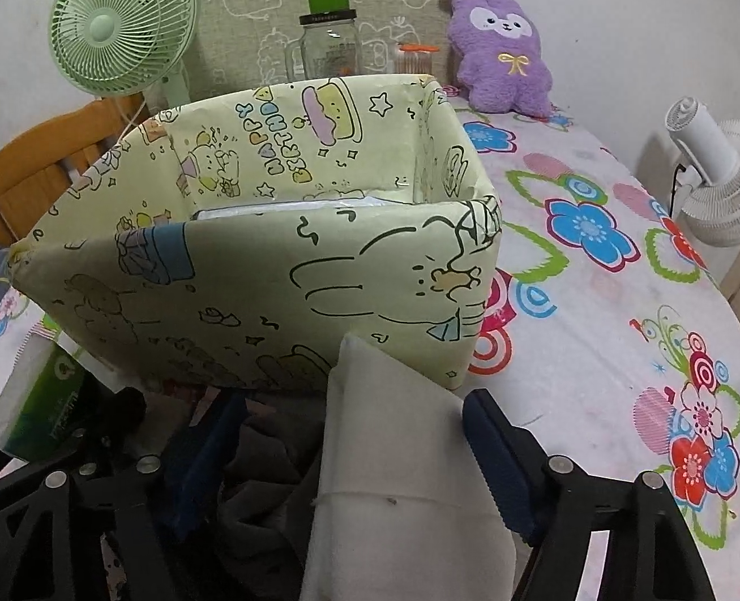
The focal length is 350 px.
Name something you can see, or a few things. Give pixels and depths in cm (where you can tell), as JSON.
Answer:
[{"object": "purple plush", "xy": [499, 56], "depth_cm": 34.4}, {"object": "box", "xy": [266, 277], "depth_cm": 9.1}, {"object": "folded white cloth", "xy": [401, 491]}, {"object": "white fan", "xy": [724, 180]}, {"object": "flowered tablecloth", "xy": [611, 311], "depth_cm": 17.2}]

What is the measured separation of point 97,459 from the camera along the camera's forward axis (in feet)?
0.272

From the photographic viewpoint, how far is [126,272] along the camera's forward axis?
8.9cm

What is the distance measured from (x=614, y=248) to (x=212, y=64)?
623 mm

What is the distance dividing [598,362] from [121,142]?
30.1cm

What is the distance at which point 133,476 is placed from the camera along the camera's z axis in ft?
0.194

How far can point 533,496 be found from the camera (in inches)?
2.51

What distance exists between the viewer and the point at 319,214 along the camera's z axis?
0.079 m

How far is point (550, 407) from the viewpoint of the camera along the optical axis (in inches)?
5.52

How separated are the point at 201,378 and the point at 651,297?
0.269m

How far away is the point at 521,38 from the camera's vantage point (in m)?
0.335

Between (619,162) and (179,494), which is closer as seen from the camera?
(179,494)

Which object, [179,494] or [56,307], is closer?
[179,494]

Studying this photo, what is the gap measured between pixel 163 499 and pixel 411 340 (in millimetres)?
87

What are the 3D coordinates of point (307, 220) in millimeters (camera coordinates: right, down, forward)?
(-15, -19, 79)

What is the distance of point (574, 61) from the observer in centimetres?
42.4

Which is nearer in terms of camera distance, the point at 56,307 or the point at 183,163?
the point at 56,307

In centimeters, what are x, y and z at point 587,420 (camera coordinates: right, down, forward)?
(10.2, 5.6, 13.3)
